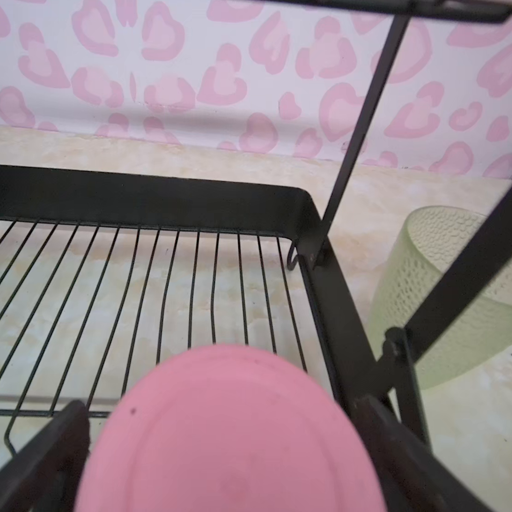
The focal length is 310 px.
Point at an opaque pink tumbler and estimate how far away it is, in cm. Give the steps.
Pixel: (226, 436)
Edge pixels: (103, 430), (355, 430)
Apparent size = 355 - 103 = 252 px
True size: about 5.0 cm
Depth = focal length * true size / apparent size = 310 * 5.0 / 252 = 6.2 cm
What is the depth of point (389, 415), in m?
0.082
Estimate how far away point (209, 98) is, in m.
0.451
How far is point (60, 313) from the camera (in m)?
0.229
